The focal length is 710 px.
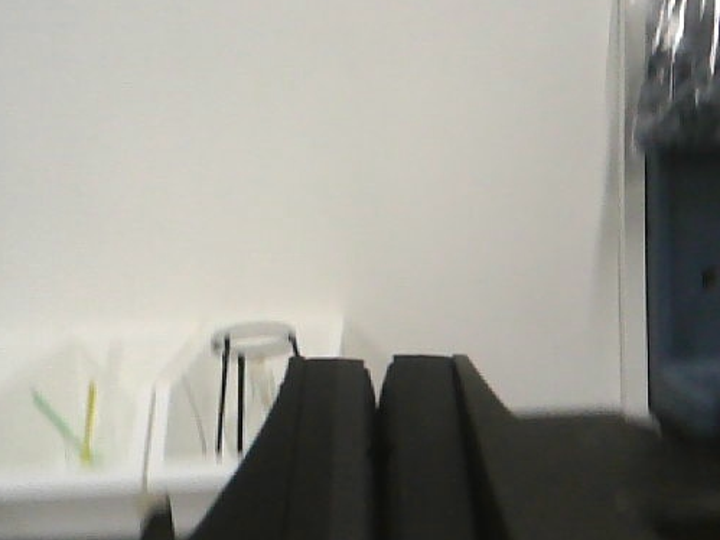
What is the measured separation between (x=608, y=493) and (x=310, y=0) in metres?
0.564

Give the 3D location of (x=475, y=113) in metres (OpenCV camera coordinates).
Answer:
(0.126, -0.172, 0.766)

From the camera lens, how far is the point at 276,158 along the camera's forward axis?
0.780m

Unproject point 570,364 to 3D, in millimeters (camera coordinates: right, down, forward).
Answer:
(240, 108, 818)

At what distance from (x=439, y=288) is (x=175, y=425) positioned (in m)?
0.322

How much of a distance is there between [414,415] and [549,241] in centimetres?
72.4

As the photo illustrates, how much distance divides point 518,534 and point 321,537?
0.79 inches

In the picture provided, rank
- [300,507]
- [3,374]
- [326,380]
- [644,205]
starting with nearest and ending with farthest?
[300,507] < [326,380] < [644,205] < [3,374]

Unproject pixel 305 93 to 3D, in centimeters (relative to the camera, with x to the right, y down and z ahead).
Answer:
(-6.0, -19.3, 76.4)

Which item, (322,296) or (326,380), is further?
(322,296)

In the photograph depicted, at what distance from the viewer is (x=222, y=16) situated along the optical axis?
29.49 inches

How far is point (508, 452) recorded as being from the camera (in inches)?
3.54

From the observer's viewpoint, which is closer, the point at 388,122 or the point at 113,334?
the point at 388,122

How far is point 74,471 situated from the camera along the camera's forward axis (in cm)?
60.6

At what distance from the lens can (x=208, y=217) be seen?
0.795 meters

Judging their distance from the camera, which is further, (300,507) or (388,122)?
(388,122)

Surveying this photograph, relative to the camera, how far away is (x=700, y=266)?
0.763 m

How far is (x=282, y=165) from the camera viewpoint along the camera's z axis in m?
0.781

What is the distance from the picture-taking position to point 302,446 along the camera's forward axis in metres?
0.092

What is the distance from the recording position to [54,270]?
31.89 inches

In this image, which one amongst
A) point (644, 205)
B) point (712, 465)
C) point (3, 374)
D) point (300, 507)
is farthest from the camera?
point (3, 374)

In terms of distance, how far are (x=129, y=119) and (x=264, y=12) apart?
18.9 centimetres

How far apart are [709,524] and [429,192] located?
407 mm
